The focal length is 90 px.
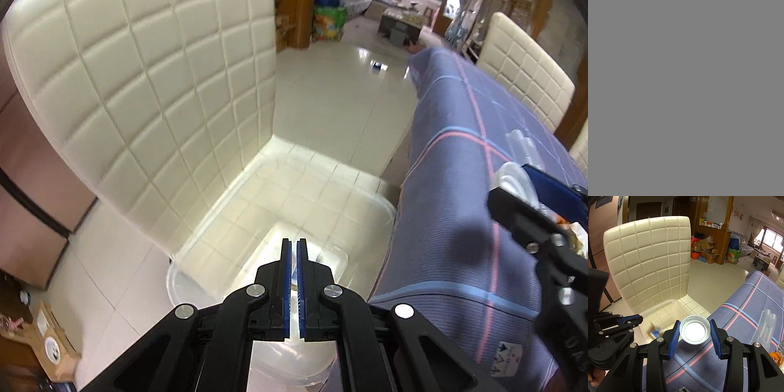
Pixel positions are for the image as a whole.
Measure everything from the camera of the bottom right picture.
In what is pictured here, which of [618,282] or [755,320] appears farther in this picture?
[618,282]

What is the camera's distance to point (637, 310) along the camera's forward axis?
1.438 feet

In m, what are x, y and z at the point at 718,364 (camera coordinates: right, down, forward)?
(0.050, 0.115, 0.112)

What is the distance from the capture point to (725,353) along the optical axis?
0.184 ft

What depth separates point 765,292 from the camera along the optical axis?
0.251 m

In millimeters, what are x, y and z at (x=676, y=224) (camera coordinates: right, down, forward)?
(-47, -302, 321)

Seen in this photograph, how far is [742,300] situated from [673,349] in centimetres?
22.0

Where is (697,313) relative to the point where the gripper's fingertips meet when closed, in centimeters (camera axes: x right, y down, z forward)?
(5.3, 7.8, 42.2)

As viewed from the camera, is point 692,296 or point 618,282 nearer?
point 618,282

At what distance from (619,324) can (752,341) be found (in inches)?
10.22

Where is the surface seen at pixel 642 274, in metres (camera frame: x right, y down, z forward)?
(-0.186, -0.086, 0.357)

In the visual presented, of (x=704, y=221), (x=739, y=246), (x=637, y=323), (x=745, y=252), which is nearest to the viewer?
(x=637, y=323)

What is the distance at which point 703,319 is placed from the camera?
0.118 meters

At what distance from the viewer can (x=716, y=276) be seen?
168.3 cm

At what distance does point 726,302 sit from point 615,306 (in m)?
1.451

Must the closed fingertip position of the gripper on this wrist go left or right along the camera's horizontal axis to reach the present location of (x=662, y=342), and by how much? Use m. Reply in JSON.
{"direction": "left", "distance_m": 0.034}

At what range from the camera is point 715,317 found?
0.186 meters

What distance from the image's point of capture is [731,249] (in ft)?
6.613

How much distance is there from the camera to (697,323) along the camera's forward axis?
0.389 feet

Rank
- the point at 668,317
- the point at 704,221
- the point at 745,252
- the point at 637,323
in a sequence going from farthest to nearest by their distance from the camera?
1. the point at 745,252
2. the point at 704,221
3. the point at 668,317
4. the point at 637,323

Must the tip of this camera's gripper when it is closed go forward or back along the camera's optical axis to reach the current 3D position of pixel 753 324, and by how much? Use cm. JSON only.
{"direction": "forward", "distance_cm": 3.7}

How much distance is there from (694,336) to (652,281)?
0.368m

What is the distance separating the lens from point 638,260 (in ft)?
1.034

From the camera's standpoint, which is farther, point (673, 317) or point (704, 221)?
point (704, 221)

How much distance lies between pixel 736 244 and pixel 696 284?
1731mm

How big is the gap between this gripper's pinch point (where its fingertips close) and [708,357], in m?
0.064

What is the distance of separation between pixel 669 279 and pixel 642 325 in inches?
11.88
